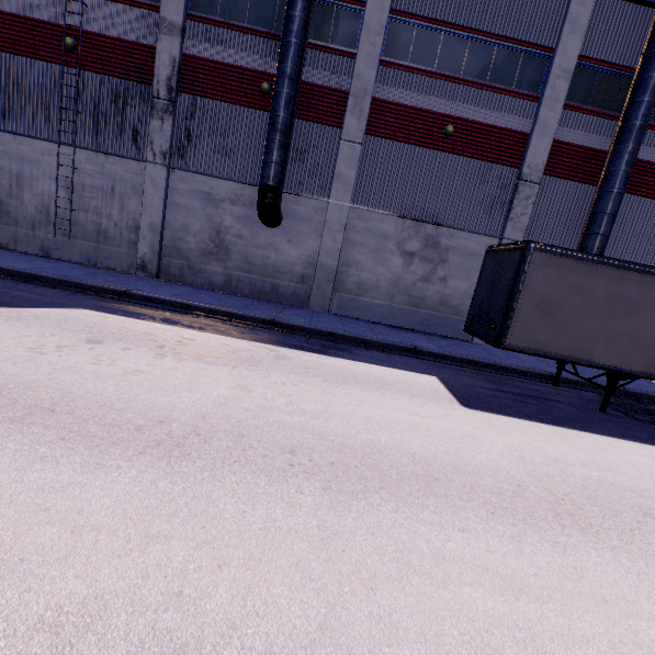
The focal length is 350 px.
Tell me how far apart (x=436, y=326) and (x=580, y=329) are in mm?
7747

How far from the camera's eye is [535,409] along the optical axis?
343 inches

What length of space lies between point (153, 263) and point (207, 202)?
373 centimetres

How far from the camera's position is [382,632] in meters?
2.47

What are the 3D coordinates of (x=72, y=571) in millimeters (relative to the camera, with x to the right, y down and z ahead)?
(-1818, 1743, 2479)

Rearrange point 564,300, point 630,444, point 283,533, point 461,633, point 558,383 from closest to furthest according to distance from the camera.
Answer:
point 461,633
point 283,533
point 630,444
point 564,300
point 558,383

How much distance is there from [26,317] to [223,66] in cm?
1291

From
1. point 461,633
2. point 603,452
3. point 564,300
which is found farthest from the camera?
point 564,300

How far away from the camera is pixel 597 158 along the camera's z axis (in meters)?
15.6

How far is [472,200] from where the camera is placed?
1584cm

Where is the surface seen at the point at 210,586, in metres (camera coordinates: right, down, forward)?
(-0.87, 1.92, 2.56)

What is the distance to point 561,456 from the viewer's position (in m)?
6.16

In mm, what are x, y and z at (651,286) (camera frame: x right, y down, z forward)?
(8311, -1031, 9001)

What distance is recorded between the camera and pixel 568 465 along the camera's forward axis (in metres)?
5.86

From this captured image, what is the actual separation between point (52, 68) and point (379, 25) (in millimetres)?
13547

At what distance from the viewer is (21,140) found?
1527cm

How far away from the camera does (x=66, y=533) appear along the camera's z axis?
9.06 ft

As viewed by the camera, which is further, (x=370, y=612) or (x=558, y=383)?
(x=558, y=383)

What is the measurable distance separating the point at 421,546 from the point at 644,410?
1184 centimetres

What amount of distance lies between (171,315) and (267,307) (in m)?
4.27

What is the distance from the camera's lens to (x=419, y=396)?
25.9 ft

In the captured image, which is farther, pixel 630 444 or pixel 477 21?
pixel 477 21

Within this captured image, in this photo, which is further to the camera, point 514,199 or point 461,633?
point 514,199
